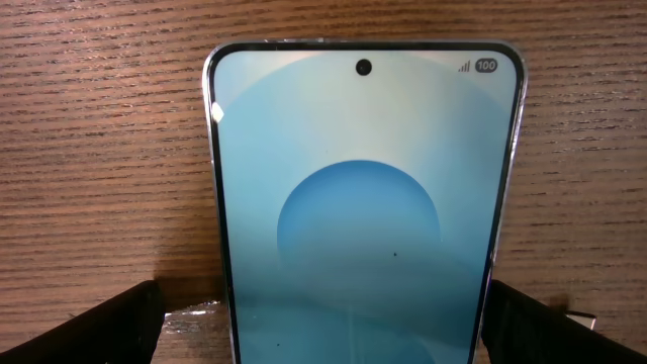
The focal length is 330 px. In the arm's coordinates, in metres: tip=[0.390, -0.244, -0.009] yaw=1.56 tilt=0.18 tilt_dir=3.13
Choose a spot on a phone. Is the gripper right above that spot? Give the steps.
Phone: at (365, 222)
Spot straight below the gripper: (320, 298)
Gap right in the picture ≈ 0.012 m
Gap up in the picture ≈ 0.026 m
Picture right, in the arm's axes = (cos(yaw), sin(yaw)) = (cos(1.56), sin(1.56)) = (0.011, 1.000)
Picture up, in the arm's axes = (-sin(yaw), cos(yaw)) = (-1.000, 0.011)
Move = gap right * picture right + gap up * picture up = 0.012 * (0.011, 1.000) + 0.026 * (-1.000, 0.011) = (-0.026, 0.012) m
Target = tip + move = (0.390, -0.244) + (-0.026, 0.012) = (0.364, -0.232) m
Length of the move = sqrt((-0.026)^2 + 0.012^2) = 0.029 m
Lined up (within 0.02 m)? 0.029 >= 0.02, so no
